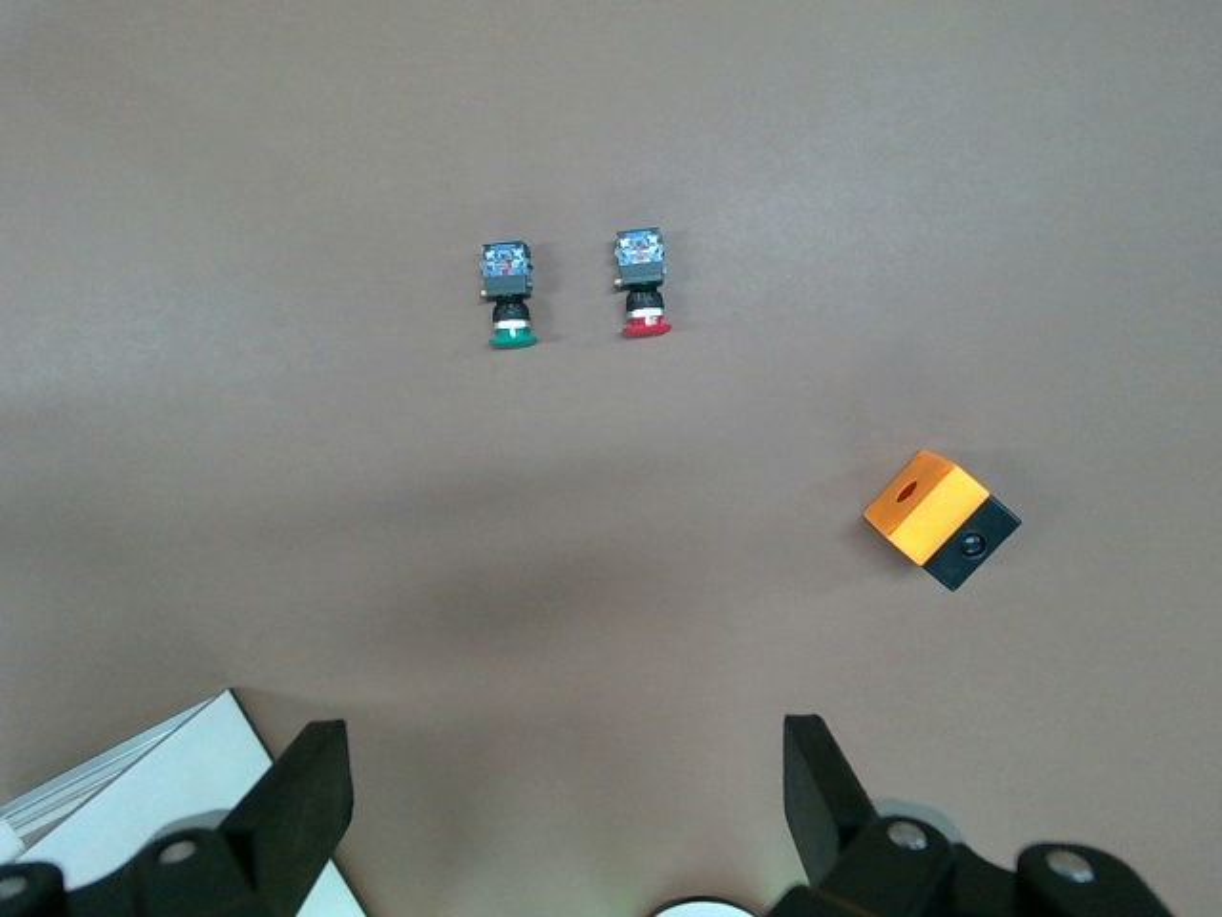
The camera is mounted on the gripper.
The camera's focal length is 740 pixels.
the orange block depth from viewpoint	53.2 cm
the orange block breadth	7.1 cm
